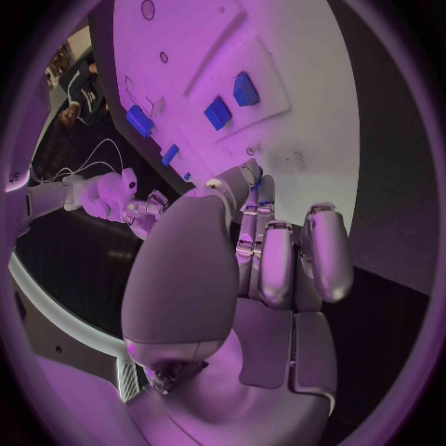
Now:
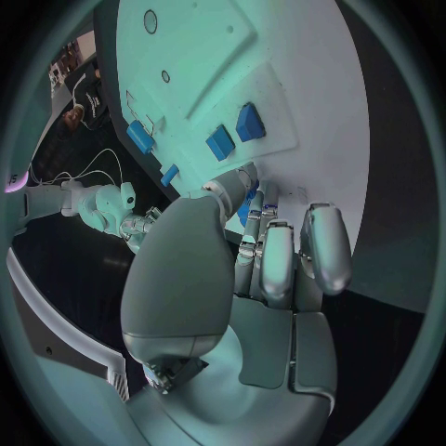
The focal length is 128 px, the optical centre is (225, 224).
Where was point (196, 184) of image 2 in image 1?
[196, 161]
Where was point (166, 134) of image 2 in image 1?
[165, 114]
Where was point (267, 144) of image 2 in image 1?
[261, 110]
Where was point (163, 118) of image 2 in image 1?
[162, 98]
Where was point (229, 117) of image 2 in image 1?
[225, 88]
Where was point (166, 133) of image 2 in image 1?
[165, 113]
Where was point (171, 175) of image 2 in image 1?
[171, 155]
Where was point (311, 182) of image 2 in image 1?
[306, 145]
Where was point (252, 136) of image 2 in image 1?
[247, 102]
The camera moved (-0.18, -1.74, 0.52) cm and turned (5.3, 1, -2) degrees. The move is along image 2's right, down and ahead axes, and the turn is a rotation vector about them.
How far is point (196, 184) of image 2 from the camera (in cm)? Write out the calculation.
In image 1: (196, 161)
Lens distortion: too large to triangulate
Depth by eye ≈ 25.8 cm
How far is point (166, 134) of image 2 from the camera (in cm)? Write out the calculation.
In image 1: (165, 114)
Lens distortion: too large to triangulate
Depth by eye ≈ 18.5 cm
